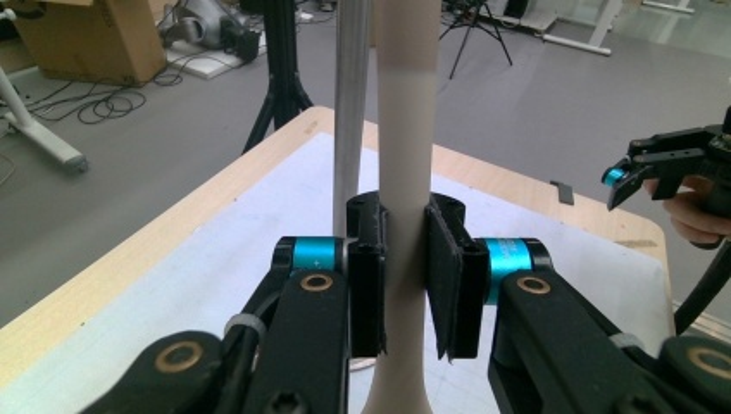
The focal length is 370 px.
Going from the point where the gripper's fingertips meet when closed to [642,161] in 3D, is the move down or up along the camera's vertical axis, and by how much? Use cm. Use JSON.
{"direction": "up", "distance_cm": 4.2}

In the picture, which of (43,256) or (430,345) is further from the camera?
(43,256)

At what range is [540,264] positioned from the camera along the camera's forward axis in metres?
0.078

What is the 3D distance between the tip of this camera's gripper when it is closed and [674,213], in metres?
0.329

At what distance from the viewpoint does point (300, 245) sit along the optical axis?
83 millimetres

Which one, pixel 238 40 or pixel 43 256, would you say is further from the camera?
pixel 238 40

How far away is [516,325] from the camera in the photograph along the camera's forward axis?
6.4cm

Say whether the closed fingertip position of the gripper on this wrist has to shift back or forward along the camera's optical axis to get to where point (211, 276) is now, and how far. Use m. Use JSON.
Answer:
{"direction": "forward", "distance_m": 0.277}

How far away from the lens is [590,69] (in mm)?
2662

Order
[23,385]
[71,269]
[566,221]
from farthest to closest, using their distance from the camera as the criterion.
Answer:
[71,269] → [566,221] → [23,385]

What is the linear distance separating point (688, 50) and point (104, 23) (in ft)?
14.078

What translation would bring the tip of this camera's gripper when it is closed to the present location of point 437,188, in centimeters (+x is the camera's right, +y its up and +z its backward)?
(9.2, 3.0, -41.3)

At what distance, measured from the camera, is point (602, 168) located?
1.731 m

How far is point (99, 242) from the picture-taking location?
115.9 cm

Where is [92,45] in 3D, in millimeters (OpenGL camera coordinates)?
(-1269, 747, -1728)

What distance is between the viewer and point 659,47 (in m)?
3.219

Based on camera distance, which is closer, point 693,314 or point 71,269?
point 693,314

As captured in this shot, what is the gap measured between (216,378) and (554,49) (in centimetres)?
350.2

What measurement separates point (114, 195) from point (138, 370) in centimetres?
152.0

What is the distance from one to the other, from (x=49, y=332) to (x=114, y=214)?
1.066m

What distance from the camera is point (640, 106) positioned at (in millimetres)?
2283

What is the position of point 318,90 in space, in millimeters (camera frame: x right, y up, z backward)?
(-250, 628, -2038)

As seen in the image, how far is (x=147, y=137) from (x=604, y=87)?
2706 millimetres

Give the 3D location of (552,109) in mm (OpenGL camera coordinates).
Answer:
(1088, 554, -2142)

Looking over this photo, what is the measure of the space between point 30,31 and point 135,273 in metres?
2.032

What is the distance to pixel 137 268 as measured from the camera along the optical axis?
0.399 meters

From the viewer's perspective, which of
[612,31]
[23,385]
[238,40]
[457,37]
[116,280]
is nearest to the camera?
[23,385]
